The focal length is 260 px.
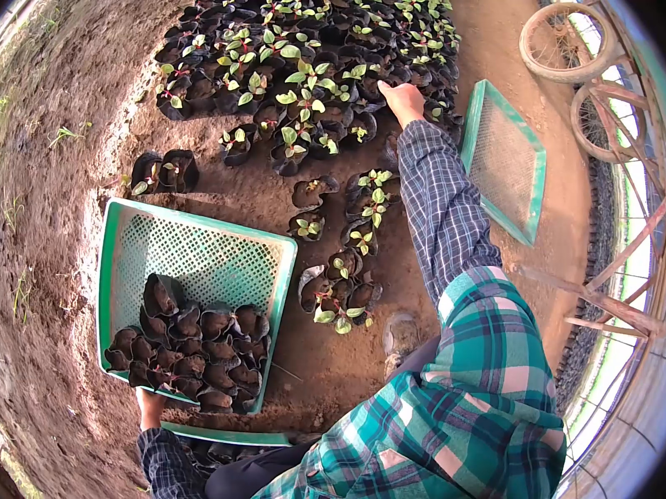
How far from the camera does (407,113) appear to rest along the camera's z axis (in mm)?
413

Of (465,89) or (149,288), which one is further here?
(465,89)

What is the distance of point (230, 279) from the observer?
507mm

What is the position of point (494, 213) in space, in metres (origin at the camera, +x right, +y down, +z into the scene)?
(0.490, -0.110, 0.658)

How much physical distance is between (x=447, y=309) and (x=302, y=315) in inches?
15.76

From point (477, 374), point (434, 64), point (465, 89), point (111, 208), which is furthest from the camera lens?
point (465, 89)

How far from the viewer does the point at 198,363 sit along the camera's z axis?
45.7 centimetres

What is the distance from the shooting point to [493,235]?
0.766 metres

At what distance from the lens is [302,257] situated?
1.837 ft

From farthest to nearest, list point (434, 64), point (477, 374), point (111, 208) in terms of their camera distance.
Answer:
point (434, 64)
point (111, 208)
point (477, 374)

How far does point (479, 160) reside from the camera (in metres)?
0.669

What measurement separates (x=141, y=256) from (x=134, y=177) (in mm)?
179

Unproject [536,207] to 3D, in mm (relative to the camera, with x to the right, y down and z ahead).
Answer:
(797, -168, 759)

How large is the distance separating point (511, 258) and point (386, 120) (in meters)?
0.701

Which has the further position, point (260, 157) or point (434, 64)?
point (434, 64)

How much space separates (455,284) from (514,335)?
0.278 feet

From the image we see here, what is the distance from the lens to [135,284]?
1.473ft

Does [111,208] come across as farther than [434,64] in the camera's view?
No

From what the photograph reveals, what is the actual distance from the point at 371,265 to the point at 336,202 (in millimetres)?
165

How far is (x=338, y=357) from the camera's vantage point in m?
0.595

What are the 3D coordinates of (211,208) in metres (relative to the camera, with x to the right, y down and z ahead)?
(-0.254, -0.088, 0.493)

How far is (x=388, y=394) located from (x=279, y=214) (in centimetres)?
41.4

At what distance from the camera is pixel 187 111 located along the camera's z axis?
41.8cm
